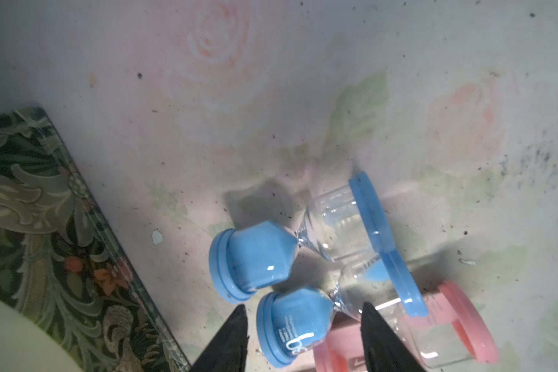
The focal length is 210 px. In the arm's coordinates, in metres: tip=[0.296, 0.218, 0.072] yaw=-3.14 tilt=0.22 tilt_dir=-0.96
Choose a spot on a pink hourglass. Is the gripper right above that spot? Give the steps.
Pink hourglass: pixel (449, 322)
Where the gripper would land: (309, 240)
Error right in the picture ≈ 0.098 m
Error up in the picture ≈ -0.044 m
Picture right, in the arm's axes = (cos(yaw), sin(yaw)) = (cos(-3.14), sin(-3.14)) = (-1.000, -0.002)
Picture up, in the arm's axes = (-sin(yaw), cos(yaw)) = (0.002, -1.000)
Move = error right · picture right + error up · picture up = 0.098 · (-1.000, -0.002) + (-0.044) · (0.002, -1.000) = (-0.098, 0.044) m
Goal = tip + move = (0.296, 0.218) + (-0.098, 0.044) = (0.198, 0.262) m
Distance to move = √((-0.098)² + 0.044²) = 0.107 m
Lined up (within 0.02 m)? 0.107 ≥ 0.02, so no
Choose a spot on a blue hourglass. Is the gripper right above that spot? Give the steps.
Blue hourglass: pixel (297, 325)
Where the gripper would land: (309, 240)
Error right in the picture ≈ -0.005 m
Error up in the picture ≈ -0.040 m
Picture right, in the arm's axes = (cos(yaw), sin(yaw)) = (cos(-3.14), sin(-3.14)) = (-1.000, -0.002)
Picture up, in the arm's axes = (-sin(yaw), cos(yaw)) = (0.002, -1.000)
Move = error right · picture right + error up · picture up = -0.005 · (-1.000, -0.002) + (-0.040) · (0.002, -1.000) = (0.005, 0.040) m
Goal = tip + move = (0.296, 0.218) + (0.005, 0.040) = (0.301, 0.258) m
Distance to move = √(0.005² + 0.040²) = 0.040 m
Lined up (within 0.02 m)? 0.040 ≥ 0.02, so no
